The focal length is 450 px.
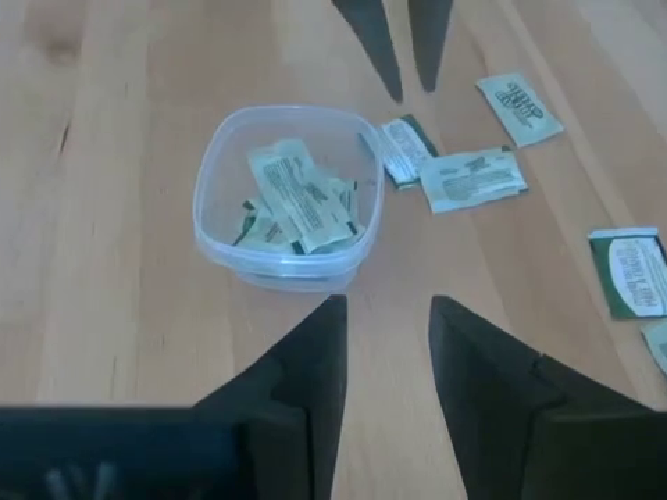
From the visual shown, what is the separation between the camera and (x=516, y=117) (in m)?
0.289

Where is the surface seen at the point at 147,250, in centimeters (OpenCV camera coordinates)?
(-10.4, 0.0, 25.2)

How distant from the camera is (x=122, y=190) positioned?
272 millimetres

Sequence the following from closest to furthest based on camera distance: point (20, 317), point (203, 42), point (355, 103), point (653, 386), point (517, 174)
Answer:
point (653, 386), point (20, 317), point (517, 174), point (355, 103), point (203, 42)

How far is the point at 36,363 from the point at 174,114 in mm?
170

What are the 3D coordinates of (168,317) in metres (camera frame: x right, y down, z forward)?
(-0.085, 0.035, 0.234)

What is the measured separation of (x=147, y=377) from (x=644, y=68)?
1.236ft

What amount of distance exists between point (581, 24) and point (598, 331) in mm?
246

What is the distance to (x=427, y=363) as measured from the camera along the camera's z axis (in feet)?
0.717

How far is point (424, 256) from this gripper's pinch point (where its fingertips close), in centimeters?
14.3

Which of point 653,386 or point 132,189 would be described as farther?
point 132,189

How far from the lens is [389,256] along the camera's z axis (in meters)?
0.247

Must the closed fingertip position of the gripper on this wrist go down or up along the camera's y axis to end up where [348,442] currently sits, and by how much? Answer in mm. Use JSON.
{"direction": "down", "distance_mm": 70}

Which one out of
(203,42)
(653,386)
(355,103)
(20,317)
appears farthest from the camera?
(203,42)

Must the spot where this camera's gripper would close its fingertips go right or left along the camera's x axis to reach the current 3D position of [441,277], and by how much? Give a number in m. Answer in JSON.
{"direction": "right", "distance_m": 0.045}

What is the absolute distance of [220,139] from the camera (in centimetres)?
21.9

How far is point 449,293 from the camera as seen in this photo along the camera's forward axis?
235 millimetres

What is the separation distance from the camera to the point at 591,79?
0.305 meters

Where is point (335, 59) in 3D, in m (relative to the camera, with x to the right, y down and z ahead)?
(0.002, -0.137, 0.320)

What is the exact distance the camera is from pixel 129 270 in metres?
0.247

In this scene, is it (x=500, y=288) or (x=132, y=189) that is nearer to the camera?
(x=500, y=288)

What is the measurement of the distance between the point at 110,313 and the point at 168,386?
2.09 inches

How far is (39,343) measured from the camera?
9.03 inches

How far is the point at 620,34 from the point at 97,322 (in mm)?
404

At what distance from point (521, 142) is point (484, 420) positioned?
248 mm

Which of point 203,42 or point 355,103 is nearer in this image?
point 355,103

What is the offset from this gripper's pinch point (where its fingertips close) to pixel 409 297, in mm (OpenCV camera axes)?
(27, 7, 126)
